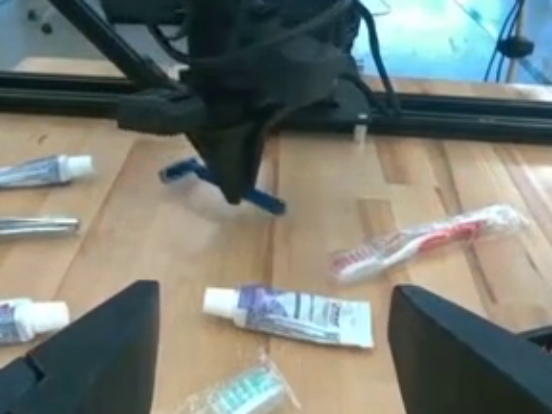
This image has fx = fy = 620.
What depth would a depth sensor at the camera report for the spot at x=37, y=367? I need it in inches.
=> 2.8
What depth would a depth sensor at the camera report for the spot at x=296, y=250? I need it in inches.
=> 17.8
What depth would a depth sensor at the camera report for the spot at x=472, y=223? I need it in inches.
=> 18.8
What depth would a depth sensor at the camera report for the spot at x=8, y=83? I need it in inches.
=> 25.7
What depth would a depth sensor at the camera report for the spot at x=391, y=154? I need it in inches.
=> 23.6
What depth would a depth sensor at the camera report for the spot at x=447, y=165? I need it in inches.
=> 22.9
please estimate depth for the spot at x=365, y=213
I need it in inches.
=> 19.8
